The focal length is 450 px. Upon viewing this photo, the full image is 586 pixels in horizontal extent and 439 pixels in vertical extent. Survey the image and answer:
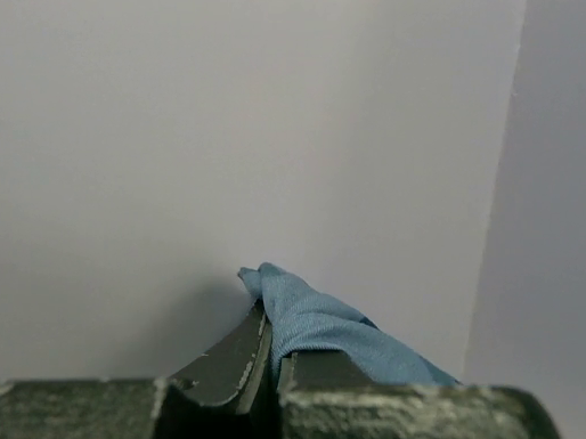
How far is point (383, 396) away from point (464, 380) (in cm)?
77.5

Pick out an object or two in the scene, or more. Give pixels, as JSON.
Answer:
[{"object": "pillowcase", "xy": [316, 320]}]

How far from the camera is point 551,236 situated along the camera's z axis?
0.55 meters

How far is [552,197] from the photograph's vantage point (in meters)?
0.53

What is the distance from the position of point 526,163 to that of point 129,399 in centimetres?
58.9

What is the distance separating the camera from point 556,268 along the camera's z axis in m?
0.56

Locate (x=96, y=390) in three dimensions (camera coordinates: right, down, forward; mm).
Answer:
(-14, 13, 32)

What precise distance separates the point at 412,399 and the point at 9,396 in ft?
0.10

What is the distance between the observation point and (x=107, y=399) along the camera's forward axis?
0.105 feet

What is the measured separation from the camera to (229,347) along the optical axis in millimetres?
93

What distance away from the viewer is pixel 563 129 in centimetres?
50.0

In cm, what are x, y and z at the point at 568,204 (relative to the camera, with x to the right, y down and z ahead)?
(32.6, -1.7, 52.1)

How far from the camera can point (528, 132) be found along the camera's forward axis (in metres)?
0.53

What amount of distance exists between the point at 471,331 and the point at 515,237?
177mm

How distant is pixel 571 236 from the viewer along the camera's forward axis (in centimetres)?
53.1
